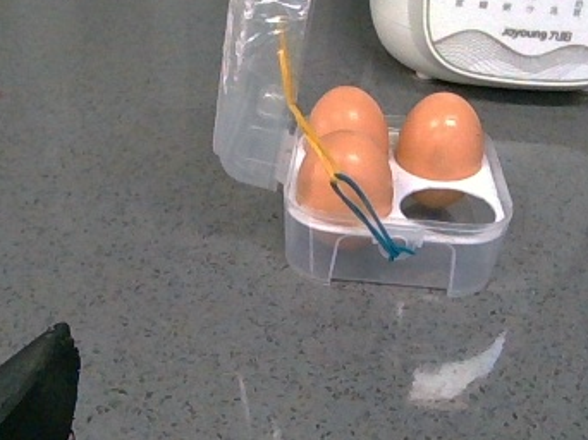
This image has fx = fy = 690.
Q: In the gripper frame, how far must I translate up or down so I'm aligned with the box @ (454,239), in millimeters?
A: Down by 87 mm.
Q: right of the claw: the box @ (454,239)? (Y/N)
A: Y.
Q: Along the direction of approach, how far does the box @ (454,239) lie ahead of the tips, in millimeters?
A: 165 mm.
